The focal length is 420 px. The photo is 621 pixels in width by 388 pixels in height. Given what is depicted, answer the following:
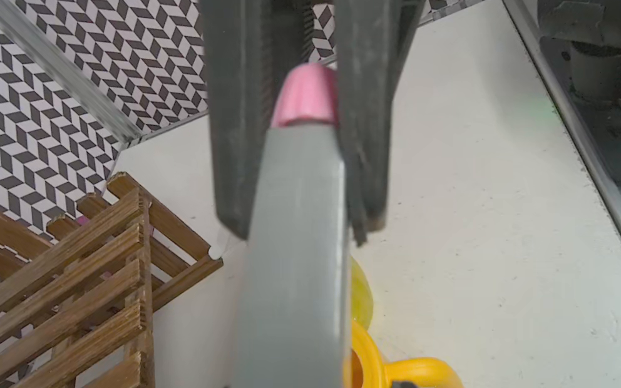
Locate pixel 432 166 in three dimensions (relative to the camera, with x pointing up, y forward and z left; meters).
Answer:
(0.030, 0.457, -0.128)

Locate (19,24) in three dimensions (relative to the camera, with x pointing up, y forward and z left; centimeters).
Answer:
(26.6, 64.4, 48.7)

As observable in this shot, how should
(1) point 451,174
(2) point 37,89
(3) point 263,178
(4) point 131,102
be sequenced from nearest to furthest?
1. (3) point 263,178
2. (1) point 451,174
3. (2) point 37,89
4. (4) point 131,102

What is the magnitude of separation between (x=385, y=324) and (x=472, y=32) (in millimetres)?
358

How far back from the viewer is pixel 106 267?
13.84 inches

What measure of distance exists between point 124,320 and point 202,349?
0.16m

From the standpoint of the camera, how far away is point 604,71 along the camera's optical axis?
375 mm

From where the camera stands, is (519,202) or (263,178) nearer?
(263,178)

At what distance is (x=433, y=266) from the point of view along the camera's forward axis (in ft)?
1.32

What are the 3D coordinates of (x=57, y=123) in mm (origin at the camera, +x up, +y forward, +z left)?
(118, 711, 453)

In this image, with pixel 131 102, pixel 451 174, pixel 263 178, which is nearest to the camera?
pixel 263 178

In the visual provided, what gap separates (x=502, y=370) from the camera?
341 millimetres

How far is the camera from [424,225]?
42.6 centimetres

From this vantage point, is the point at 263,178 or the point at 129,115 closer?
the point at 263,178

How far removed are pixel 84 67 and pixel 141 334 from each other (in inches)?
23.68

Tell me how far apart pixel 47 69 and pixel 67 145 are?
0.436ft

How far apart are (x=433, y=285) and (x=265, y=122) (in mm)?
353

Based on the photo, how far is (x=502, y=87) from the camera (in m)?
0.47

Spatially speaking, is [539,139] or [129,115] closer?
[539,139]

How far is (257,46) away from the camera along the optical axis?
69mm

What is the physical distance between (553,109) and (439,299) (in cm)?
21.4

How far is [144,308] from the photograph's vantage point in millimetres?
321

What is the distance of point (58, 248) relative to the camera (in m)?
0.38
